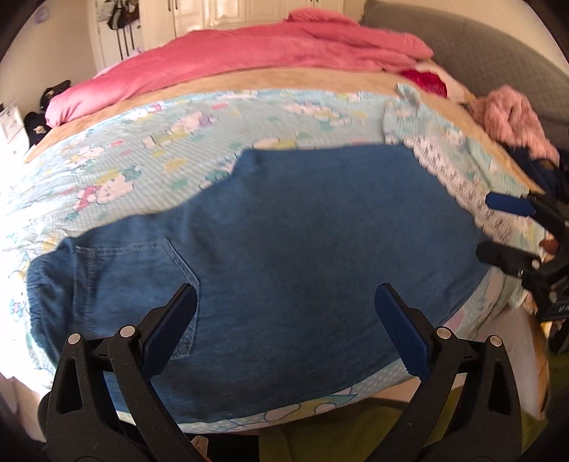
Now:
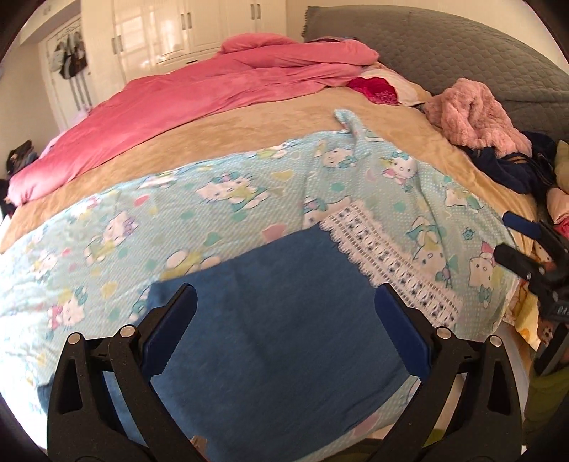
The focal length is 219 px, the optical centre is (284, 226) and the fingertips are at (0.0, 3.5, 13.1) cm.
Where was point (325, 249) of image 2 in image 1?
[409, 158]
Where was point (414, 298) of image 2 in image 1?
[480, 211]
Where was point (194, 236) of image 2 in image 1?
[283, 131]
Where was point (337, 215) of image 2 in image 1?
[416, 140]
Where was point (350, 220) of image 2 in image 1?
[425, 146]
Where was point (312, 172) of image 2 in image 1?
[387, 114]
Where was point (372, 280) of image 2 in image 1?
[448, 189]
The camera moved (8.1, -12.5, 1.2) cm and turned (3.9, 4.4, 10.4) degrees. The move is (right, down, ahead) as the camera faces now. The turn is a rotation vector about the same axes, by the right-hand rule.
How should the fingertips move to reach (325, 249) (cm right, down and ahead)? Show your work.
Match in image 1: (409, 158)
Lens distortion: too large to triangulate
Depth by eye ≈ 25.4 cm
Right of the camera = (x - centre x) × depth / focal length = (325 - 284) × 25.4 / 219 = 4.8 cm
Down from the camera = (y - centre y) × depth / focal length = (249 - 226) × 25.4 / 219 = 2.7 cm
Offset = (right, down, depth) - fingertips = (4.8, 2.7, 25.4) - (0.0, 3.5, 13.1) = (4.8, -0.8, 12.3) cm
Between the fingers? no
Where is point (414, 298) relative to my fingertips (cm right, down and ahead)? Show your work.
Match in image 1: (480, 211)
Lens distortion: too large to triangulate
Depth by eye ≈ 20.3 cm
Right of the camera ≈ 14.4 cm
Down from the camera ≈ 8.0 cm
Offset = (right, down, depth) - fingertips = (14.4, 8.0, 20.3) - (0.0, 3.5, 13.1) = (14.4, 4.5, 7.2) cm
Between the fingers? no
